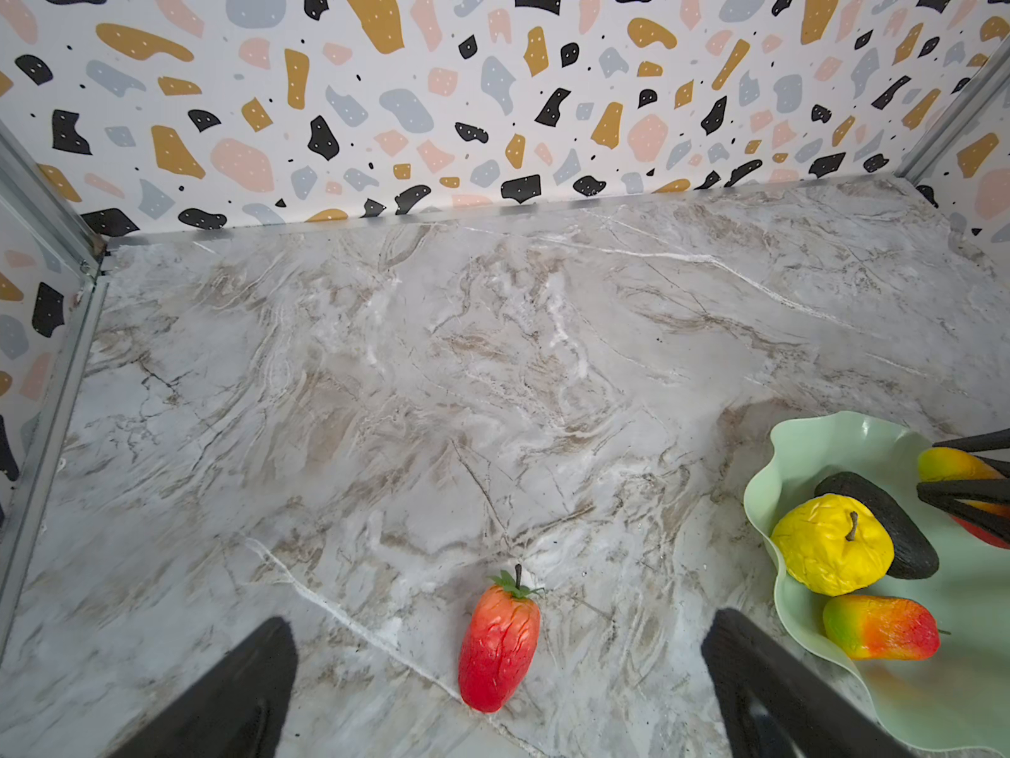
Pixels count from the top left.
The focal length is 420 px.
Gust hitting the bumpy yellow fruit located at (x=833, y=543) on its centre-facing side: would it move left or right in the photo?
Right
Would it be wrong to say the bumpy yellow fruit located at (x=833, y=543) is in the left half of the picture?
Yes
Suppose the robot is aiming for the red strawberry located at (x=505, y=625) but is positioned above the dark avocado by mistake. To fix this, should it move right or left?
Left
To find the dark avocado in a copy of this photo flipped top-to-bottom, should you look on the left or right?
Right
